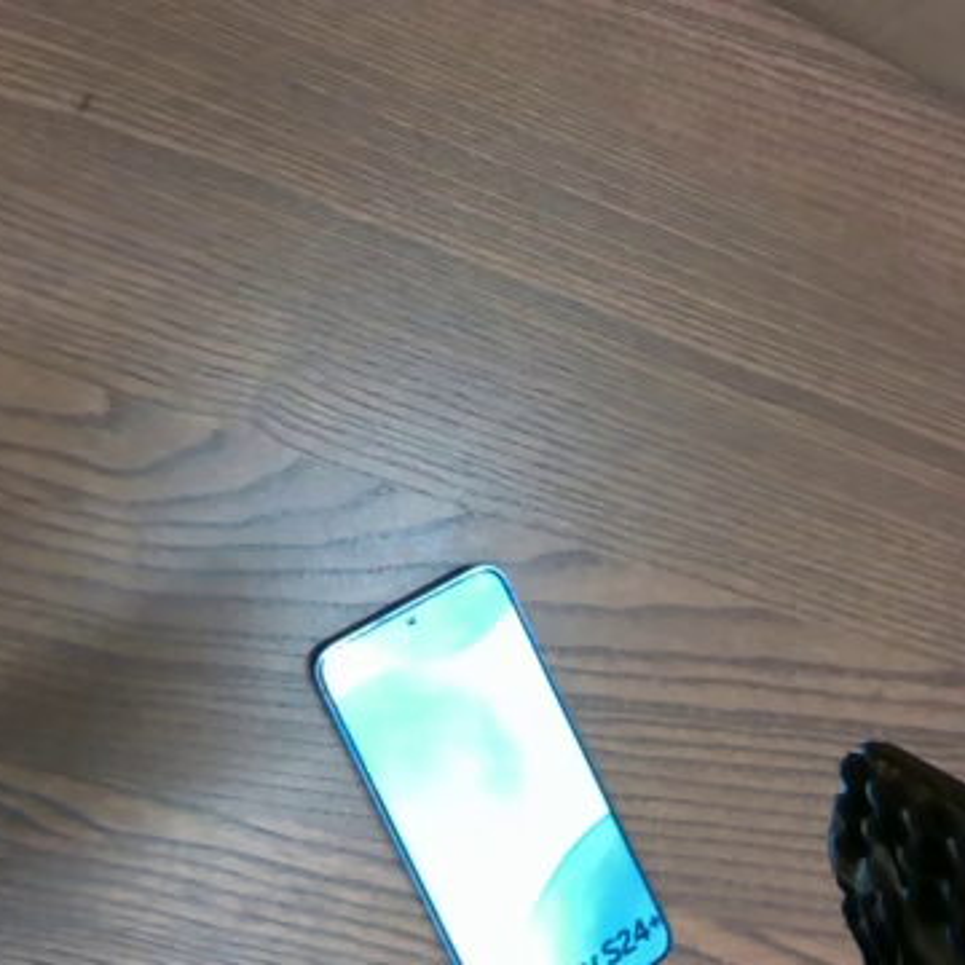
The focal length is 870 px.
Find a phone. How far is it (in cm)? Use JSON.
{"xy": [435, 684], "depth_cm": 29.8}
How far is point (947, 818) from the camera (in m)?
0.077
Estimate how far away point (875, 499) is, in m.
0.362
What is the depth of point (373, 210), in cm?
31.9
